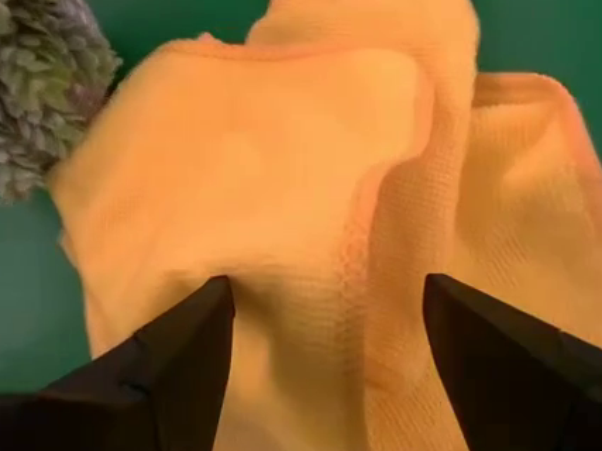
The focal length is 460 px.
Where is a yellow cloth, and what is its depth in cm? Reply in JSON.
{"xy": [309, 162], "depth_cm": 13.3}
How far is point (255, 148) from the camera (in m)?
0.144
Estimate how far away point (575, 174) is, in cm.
13.8
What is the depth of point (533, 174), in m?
0.141
